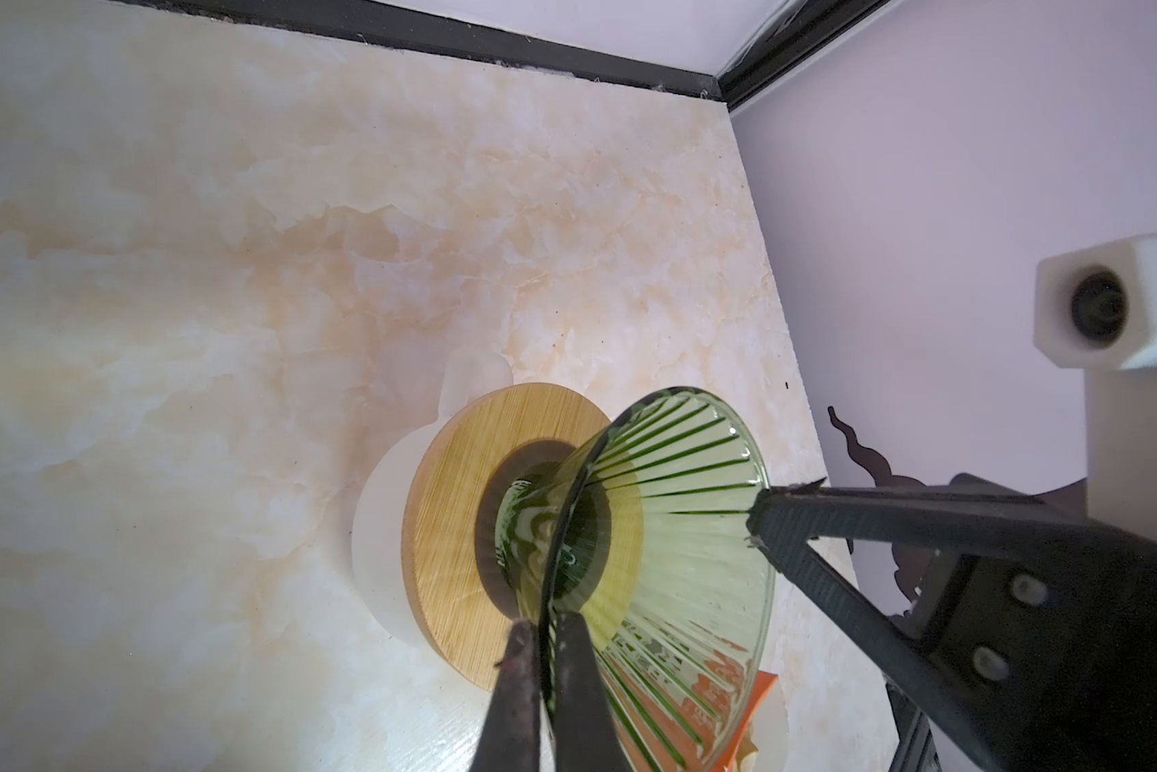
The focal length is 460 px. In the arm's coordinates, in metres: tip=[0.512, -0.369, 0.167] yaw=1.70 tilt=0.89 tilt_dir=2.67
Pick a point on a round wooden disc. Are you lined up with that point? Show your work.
Round wooden disc: at (447, 509)
Where the gripper would land if lowered vertically: (436, 606)
Offset right in the picture ≈ 0.001 m
Offset up in the picture ≈ 0.027 m
Picture right, in the arm's axes = (cos(yaw), sin(yaw)) = (cos(1.70), sin(1.70)) = (-0.129, 0.992)
Picture up, in the arm's axes = (-sin(yaw), cos(yaw)) = (-0.992, -0.129)
Move = offset right * picture right + offset up * picture up = 0.001 * (-0.129, 0.992) + 0.027 * (-0.992, -0.129) = (-0.027, -0.002) m
Target = tip + move = (0.512, -0.369) + (-0.027, -0.002) = (0.485, -0.371) m
Length of the move = sqrt((-0.027)^2 + (-0.002)^2) = 0.027 m
Lined up (within 0.02 m)? 0.027 >= 0.02, so no
